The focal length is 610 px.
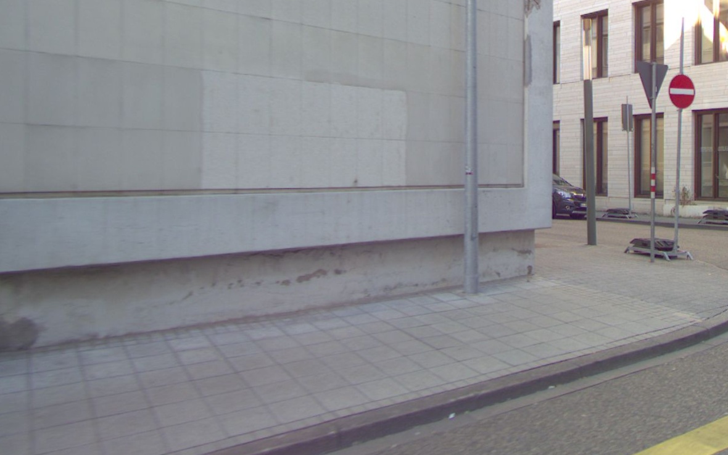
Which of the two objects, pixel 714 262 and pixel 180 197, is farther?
pixel 714 262

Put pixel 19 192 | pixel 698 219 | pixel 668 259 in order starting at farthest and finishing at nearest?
pixel 698 219 → pixel 668 259 → pixel 19 192

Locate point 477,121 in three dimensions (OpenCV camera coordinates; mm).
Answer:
(1279, -1143, 6760)

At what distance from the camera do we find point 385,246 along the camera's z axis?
6.58 m

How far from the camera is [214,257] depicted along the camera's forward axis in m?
5.62

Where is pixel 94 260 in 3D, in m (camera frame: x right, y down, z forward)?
(-2.00, 0.22, 4.97)

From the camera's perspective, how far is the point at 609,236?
13.6m

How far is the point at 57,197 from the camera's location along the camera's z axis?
4838 mm

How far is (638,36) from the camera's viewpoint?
21286 mm

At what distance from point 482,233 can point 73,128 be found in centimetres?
439

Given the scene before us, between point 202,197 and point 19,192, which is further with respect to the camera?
point 202,197

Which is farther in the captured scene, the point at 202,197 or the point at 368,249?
the point at 368,249

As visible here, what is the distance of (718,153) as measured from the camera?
62.7ft

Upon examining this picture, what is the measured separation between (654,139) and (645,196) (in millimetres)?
2061

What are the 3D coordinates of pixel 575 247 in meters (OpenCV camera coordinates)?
(4.01, 0.37, 11.31)

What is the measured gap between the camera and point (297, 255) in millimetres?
6011

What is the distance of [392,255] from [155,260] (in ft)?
7.79

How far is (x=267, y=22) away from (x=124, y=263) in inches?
90.9

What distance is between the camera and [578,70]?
23423mm

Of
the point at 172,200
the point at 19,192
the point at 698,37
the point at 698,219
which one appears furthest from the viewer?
the point at 698,37

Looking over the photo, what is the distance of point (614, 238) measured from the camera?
13314 millimetres

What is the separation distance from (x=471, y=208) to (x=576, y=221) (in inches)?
469

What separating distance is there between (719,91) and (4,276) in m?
20.4
